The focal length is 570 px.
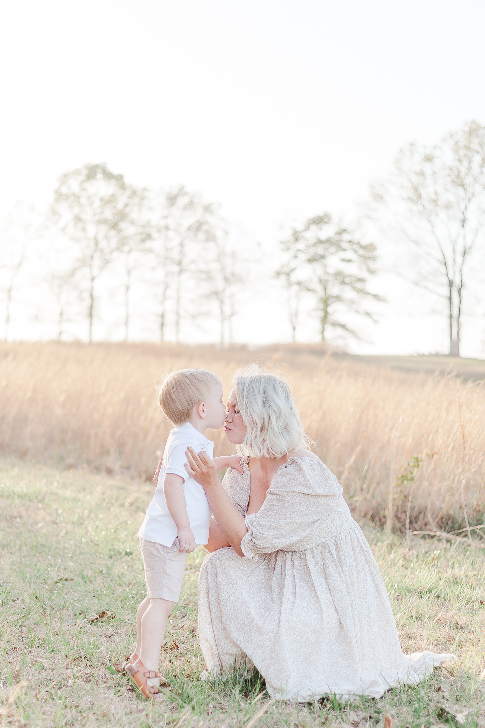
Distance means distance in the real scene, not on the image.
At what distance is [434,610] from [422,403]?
100 inches

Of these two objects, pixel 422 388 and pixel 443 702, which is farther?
pixel 422 388

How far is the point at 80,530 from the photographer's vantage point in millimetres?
4211

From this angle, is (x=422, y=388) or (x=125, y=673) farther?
(x=422, y=388)

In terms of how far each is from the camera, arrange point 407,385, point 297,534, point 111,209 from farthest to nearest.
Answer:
1. point 111,209
2. point 407,385
3. point 297,534

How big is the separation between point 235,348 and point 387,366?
5829mm

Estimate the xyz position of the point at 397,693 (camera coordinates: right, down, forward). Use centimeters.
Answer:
(59, 126, 219)

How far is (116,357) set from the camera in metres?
10.6

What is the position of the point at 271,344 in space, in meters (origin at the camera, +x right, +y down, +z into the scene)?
(1.02, -0.70, 20.34)

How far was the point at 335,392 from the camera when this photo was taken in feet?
20.1

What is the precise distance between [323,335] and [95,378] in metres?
15.5

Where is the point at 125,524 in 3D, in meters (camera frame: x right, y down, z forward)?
(-0.91, 1.25, 4.47)

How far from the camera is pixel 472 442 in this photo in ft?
15.9

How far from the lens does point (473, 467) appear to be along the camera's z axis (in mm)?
4684

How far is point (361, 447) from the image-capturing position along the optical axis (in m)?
5.13

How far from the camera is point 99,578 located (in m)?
3.30

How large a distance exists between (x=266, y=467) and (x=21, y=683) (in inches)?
42.4

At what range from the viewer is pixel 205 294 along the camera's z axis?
70.9ft

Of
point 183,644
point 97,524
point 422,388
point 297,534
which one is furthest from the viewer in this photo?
point 422,388

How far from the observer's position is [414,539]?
438 centimetres

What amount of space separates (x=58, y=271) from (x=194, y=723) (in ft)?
63.4

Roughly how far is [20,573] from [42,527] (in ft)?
3.12
